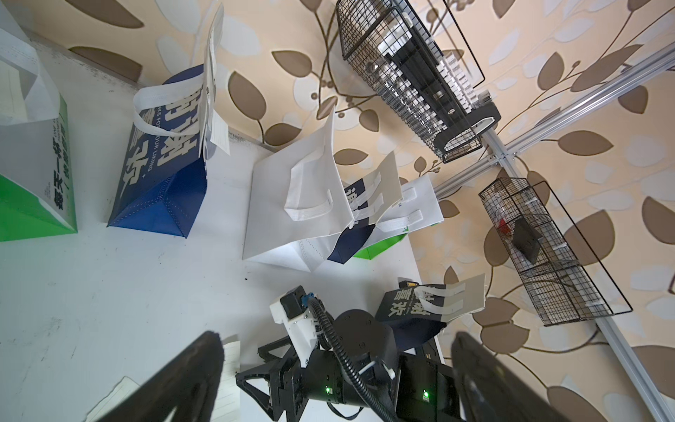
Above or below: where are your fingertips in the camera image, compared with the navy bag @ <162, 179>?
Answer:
below
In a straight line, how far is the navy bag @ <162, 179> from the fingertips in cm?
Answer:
29.7 centimetres
